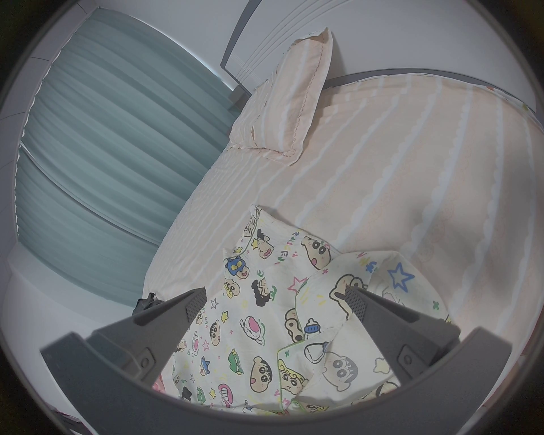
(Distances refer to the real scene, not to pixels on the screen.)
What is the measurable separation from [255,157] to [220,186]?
0.746 feet

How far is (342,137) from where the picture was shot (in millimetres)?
270

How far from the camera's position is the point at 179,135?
3.509 feet

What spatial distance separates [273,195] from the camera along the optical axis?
32.2 cm

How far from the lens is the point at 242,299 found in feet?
0.78

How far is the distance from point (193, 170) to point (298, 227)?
139.1cm

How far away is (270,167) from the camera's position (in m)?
0.39

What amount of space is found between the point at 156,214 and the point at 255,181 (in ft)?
4.67

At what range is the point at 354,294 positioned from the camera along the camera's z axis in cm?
7.6

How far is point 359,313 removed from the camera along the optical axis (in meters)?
0.07

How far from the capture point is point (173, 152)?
1.11 metres

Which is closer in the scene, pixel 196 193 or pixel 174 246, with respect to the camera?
pixel 174 246

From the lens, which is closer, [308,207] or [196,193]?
[308,207]

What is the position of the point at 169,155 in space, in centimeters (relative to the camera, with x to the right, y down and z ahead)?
(-93.3, -57.3, 109.9)

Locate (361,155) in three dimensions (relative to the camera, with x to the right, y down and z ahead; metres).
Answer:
(0.157, -0.110, 0.221)

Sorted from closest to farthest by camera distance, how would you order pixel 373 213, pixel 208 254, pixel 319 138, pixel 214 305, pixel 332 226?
pixel 373 213 < pixel 332 226 < pixel 214 305 < pixel 319 138 < pixel 208 254

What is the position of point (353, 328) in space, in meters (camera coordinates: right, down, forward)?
(0.085, 0.115, 0.118)

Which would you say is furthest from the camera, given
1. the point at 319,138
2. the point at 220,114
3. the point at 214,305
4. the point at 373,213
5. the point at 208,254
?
the point at 220,114

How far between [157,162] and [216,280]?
1.35m

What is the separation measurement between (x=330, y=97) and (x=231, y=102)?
3.816 feet

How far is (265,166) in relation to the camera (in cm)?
41.3

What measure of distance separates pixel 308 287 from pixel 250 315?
121 millimetres
